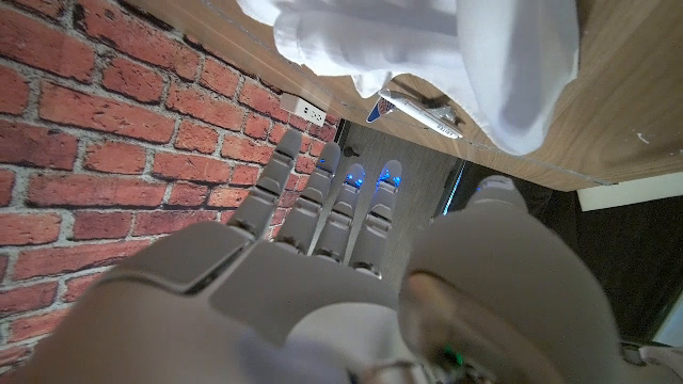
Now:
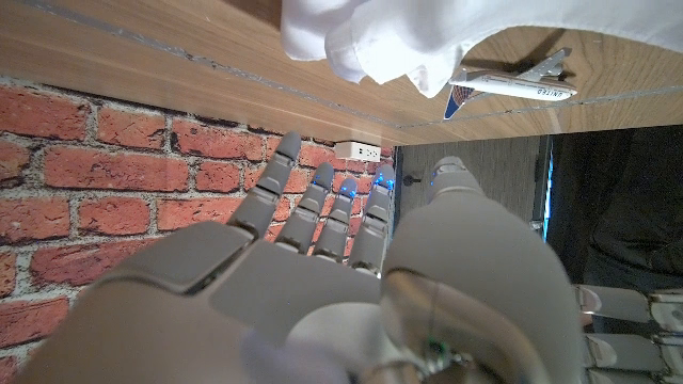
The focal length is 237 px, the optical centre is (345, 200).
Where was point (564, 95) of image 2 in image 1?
[453, 135]
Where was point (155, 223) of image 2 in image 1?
[36, 108]
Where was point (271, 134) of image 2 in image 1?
[211, 56]
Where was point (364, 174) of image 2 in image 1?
[305, 133]
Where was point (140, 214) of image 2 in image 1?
[13, 91]
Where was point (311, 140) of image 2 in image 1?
[257, 79]
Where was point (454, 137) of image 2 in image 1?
[388, 130]
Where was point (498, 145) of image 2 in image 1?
[429, 147]
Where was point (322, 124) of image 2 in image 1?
[272, 71]
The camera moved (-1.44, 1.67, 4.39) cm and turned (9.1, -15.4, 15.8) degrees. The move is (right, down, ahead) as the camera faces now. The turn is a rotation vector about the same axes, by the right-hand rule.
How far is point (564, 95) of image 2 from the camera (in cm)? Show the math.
In image 1: (453, 135)
Lens distortion: small, but non-square pixels can throw off triangulation
Estimated depth ≈ 23.2 cm
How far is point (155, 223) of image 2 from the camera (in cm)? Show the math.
In image 1: (36, 108)
Lens distortion: small, but non-square pixels can throw off triangulation
Estimated depth ≈ 43.7 cm
